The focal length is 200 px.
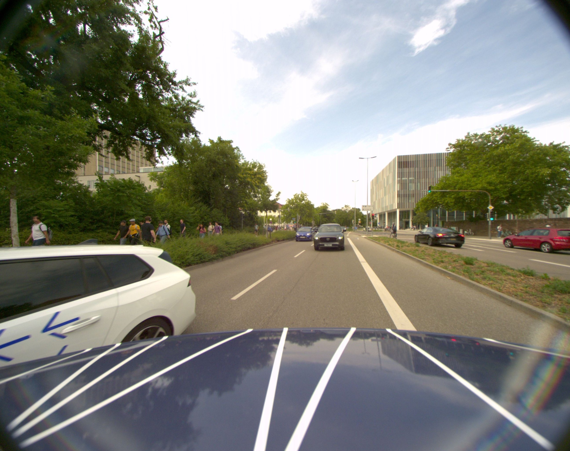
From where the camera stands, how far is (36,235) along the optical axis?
23.8ft

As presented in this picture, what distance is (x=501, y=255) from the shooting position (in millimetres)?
10921

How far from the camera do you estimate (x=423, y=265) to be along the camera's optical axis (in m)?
7.38

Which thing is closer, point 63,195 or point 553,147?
point 63,195

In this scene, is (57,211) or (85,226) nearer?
(57,211)

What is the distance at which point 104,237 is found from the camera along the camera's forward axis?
10.4 meters

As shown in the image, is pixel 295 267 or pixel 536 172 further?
pixel 536 172

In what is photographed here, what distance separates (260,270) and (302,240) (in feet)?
49.9

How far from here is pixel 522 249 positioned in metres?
13.2

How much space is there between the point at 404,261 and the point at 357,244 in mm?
8056

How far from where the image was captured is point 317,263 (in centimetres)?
892

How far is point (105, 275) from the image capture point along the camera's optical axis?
192cm

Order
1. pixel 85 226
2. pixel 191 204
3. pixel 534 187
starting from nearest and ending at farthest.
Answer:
1. pixel 85 226
2. pixel 191 204
3. pixel 534 187

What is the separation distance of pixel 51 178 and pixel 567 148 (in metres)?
48.0

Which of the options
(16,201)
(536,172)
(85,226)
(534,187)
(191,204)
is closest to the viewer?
(16,201)

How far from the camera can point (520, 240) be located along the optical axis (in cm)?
1338

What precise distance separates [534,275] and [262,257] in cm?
1038

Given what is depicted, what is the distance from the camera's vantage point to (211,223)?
1983 cm

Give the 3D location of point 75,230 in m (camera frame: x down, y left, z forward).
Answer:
(0.11, 10.30, 9.77)

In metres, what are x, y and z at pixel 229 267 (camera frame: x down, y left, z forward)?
(1.65, 2.34, 8.26)

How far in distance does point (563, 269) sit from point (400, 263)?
231 inches

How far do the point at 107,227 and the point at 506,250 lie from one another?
81.0 feet

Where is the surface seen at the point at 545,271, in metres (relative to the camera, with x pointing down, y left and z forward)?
(1.57, -9.41, 7.26)
